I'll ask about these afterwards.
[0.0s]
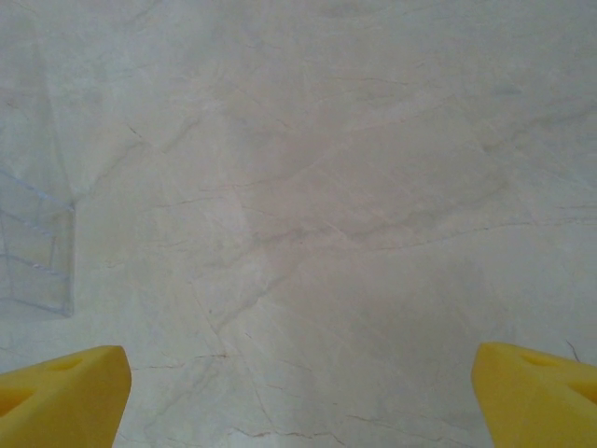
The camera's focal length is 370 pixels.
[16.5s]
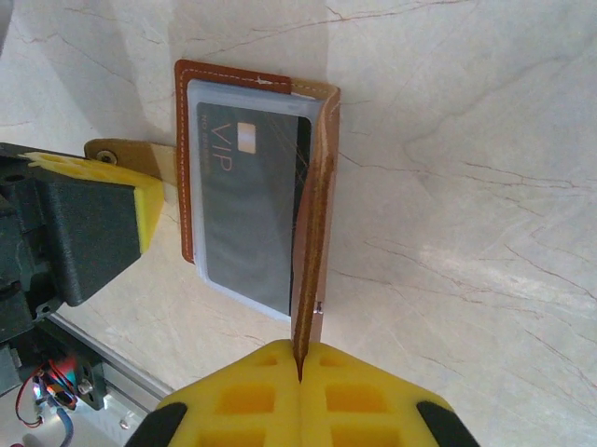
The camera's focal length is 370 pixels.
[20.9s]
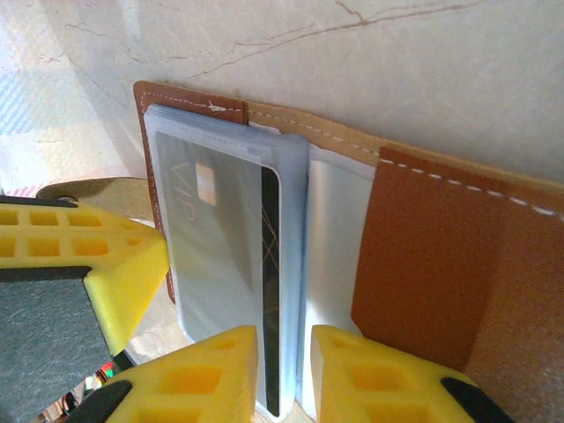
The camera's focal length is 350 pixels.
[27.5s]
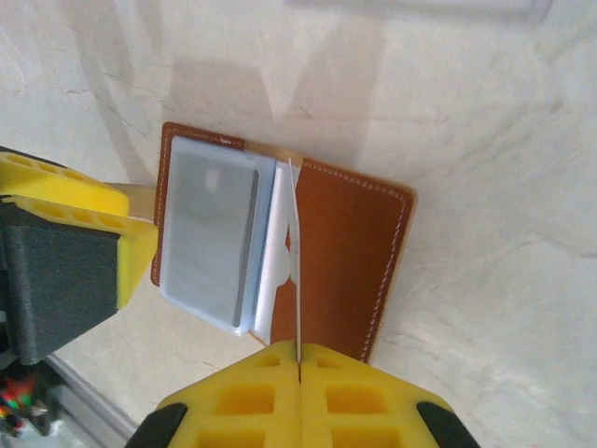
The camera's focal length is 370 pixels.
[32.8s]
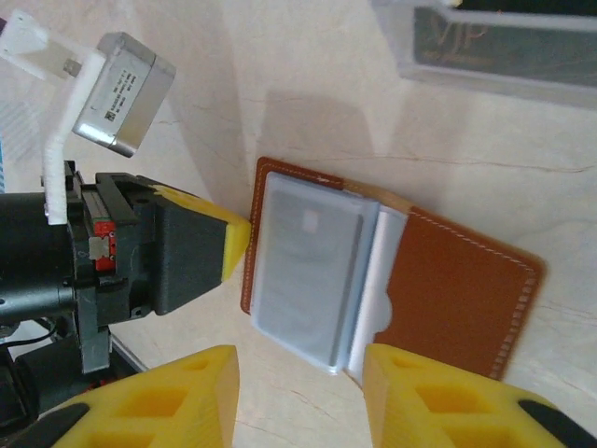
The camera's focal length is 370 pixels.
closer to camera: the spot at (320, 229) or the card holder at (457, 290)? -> the card holder at (457, 290)
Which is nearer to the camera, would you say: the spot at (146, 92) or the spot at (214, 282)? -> the spot at (146, 92)
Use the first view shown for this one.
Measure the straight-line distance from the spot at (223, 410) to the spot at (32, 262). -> 237 millimetres
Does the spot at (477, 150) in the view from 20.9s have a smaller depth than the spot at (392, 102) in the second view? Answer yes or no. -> yes
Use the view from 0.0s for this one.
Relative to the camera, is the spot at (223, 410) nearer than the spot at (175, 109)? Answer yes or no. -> yes
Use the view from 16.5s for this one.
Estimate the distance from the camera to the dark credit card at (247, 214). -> 158 millimetres
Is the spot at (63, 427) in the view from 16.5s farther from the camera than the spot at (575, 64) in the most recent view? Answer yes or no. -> yes
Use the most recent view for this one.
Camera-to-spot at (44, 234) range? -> 148 millimetres
